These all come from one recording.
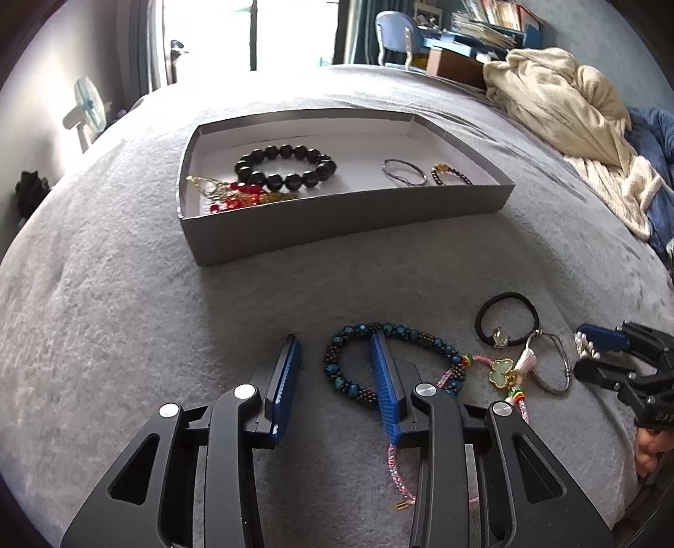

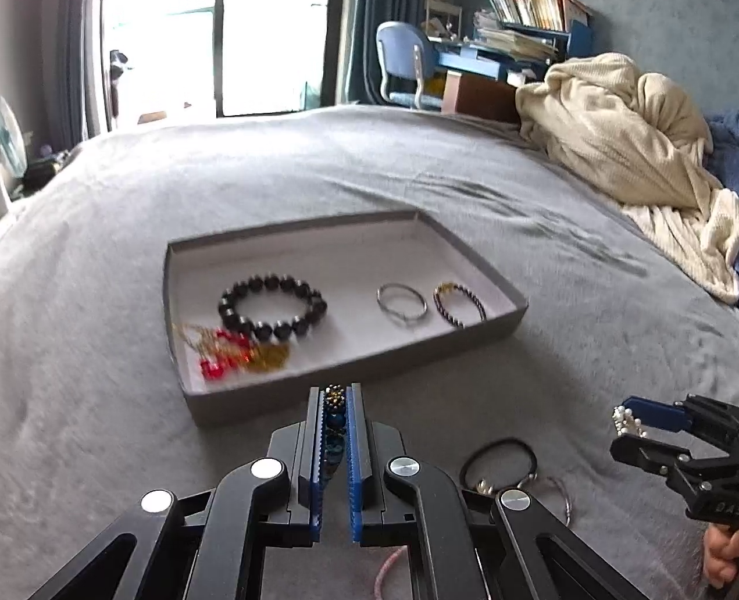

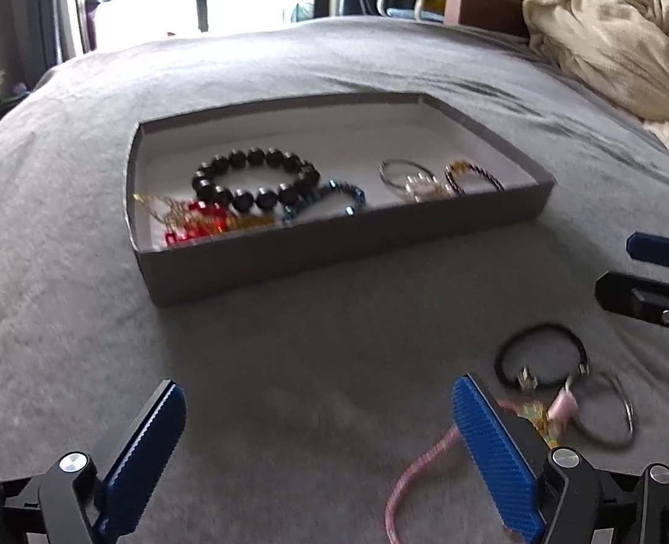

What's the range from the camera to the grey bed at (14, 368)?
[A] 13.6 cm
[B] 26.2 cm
[A] 13.6 cm
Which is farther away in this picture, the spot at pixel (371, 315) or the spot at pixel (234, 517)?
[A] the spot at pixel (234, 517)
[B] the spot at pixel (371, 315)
[B] the spot at pixel (371, 315)
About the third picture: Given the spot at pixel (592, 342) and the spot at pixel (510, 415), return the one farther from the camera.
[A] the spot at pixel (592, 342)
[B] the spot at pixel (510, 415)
[A] the spot at pixel (592, 342)
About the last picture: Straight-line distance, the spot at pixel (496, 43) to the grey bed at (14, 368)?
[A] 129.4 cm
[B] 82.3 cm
[A] 129.4 cm
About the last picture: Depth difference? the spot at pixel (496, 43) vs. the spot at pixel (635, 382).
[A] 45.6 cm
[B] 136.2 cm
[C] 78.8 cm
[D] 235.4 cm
[C] 78.8 cm
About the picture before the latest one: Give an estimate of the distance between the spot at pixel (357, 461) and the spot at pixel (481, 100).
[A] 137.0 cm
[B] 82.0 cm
[A] 137.0 cm
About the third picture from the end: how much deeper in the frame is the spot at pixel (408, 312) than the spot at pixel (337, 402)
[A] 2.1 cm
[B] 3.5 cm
[B] 3.5 cm
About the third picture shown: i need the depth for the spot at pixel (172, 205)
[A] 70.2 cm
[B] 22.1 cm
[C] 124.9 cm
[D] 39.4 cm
[B] 22.1 cm
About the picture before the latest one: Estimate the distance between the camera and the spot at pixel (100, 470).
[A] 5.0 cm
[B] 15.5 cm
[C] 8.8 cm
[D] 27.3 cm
[B] 15.5 cm
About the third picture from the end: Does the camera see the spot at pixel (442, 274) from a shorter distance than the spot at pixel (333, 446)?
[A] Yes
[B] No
[B] No
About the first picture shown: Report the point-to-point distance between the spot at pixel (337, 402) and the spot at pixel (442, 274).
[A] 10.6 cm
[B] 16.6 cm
[A] 10.6 cm
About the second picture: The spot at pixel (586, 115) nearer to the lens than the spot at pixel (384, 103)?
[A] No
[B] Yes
[B] Yes
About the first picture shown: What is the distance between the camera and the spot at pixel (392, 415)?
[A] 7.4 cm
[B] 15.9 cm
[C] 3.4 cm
[A] 7.4 cm
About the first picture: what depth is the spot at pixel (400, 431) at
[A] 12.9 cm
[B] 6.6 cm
[B] 6.6 cm
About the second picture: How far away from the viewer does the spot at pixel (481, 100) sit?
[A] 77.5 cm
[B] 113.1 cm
[B] 113.1 cm
